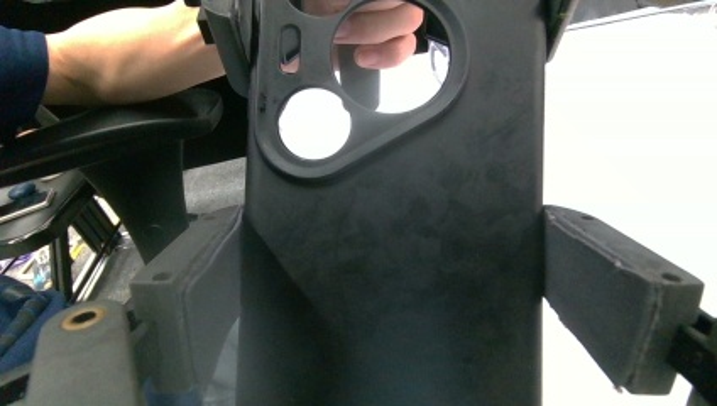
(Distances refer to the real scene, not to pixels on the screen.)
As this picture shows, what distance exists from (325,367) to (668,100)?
358 millimetres

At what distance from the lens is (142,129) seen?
1.112 feet

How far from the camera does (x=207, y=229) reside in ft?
0.261

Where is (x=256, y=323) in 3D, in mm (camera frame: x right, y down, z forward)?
(-22, 27, 81)

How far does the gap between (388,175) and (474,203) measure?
20 mm

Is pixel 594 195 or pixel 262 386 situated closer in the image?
pixel 262 386

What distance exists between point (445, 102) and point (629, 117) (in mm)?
284

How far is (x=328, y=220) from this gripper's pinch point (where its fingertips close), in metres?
0.035

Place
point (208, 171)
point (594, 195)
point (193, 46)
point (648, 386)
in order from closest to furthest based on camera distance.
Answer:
point (648, 386), point (594, 195), point (193, 46), point (208, 171)

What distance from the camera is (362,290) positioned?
8.0 cm

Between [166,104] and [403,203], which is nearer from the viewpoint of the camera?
[403,203]

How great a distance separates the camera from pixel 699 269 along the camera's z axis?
0.175 m

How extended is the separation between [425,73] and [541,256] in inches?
14.97

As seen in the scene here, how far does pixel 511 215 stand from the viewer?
0.082 m

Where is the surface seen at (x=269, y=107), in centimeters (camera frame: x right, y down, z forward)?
(-2.0, -2.2, 8.4)

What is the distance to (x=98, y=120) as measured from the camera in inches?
13.50

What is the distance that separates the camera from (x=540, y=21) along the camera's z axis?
3.40 inches

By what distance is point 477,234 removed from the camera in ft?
0.268

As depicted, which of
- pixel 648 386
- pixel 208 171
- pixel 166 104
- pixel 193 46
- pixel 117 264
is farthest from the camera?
pixel 208 171

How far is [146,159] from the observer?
396 millimetres

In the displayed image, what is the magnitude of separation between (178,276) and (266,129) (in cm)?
3.8

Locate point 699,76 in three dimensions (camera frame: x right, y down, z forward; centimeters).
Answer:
(29.6, -10.9, 31.8)

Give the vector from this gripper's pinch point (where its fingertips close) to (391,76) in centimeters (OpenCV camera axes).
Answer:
(3.2, -15.7, 32.8)

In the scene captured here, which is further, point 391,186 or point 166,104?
point 166,104

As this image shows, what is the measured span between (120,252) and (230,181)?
22.02 inches

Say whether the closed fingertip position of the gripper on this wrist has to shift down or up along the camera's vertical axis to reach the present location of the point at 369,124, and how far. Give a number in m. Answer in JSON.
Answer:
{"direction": "up", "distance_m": 0.024}

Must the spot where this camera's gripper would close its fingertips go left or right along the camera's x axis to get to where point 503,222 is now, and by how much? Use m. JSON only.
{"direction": "right", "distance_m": 0.024}
